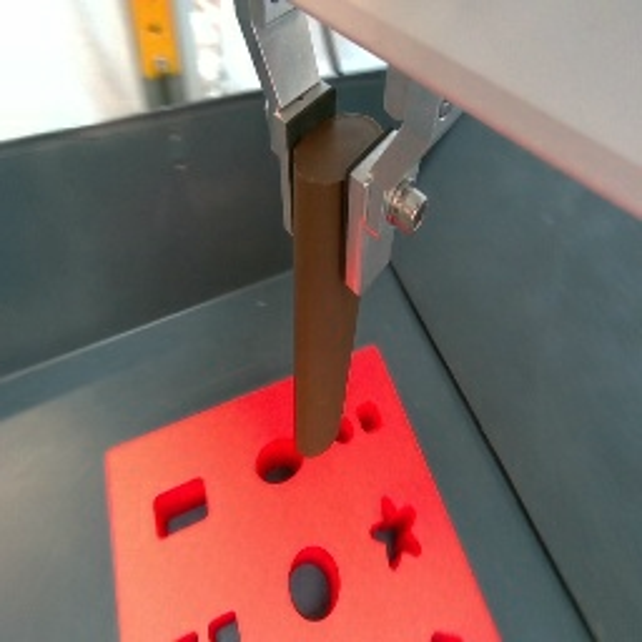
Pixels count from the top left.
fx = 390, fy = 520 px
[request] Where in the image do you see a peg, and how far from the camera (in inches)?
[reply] (314,327), 6.3 inches
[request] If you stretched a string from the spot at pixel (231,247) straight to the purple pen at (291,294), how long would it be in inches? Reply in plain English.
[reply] This image doesn't seem to have a purple pen in it.
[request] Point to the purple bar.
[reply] There isn't a purple bar in this view.
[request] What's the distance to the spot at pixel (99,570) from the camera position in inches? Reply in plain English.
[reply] The spot at pixel (99,570) is at a depth of 11.6 inches.
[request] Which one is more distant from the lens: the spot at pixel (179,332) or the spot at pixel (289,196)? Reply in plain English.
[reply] Of the pair the spot at pixel (179,332) and the spot at pixel (289,196), the one farther out is the spot at pixel (179,332).
